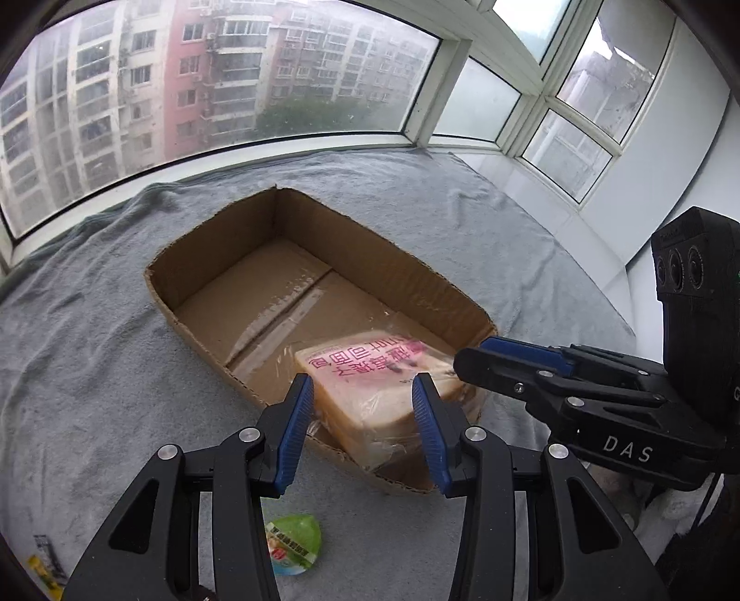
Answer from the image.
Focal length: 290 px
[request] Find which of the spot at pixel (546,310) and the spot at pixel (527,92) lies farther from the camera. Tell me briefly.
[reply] I think the spot at pixel (527,92).
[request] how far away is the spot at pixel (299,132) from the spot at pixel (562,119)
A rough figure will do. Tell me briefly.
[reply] Straight line: 116cm.
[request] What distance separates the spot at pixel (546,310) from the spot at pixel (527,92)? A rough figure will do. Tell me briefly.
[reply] Somewhere around 103cm.
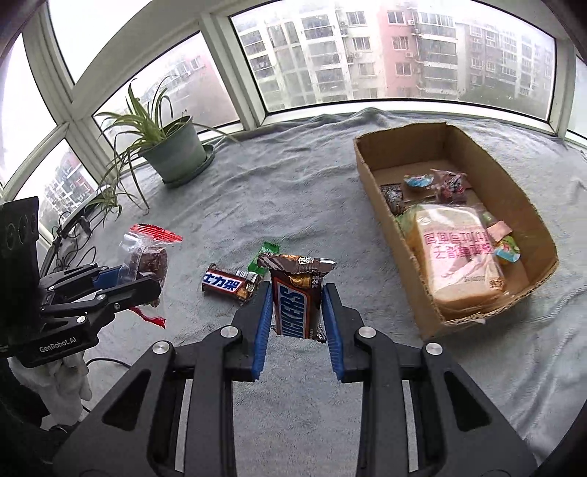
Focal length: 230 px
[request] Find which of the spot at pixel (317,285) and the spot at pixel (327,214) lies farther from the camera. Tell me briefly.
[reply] I think the spot at pixel (327,214).
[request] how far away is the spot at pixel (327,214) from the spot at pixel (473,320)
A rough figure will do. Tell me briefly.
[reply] Straight line: 21cm.
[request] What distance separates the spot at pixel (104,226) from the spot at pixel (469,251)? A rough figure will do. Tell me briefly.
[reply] Somewhere around 79cm.
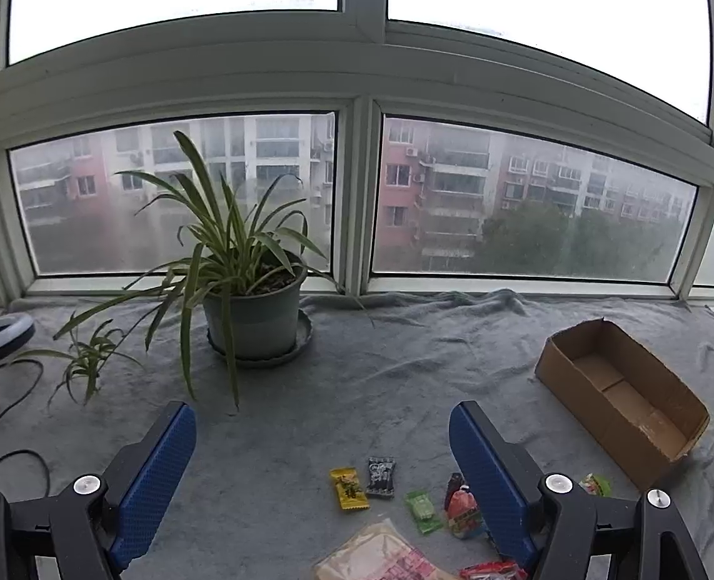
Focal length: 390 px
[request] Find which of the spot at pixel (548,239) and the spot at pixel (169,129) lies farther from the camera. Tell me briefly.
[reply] I think the spot at pixel (548,239).
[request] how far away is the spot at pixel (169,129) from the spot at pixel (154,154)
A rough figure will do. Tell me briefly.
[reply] Straight line: 5cm.
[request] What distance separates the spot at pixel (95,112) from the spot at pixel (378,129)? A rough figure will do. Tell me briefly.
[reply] Somewhere around 43cm.
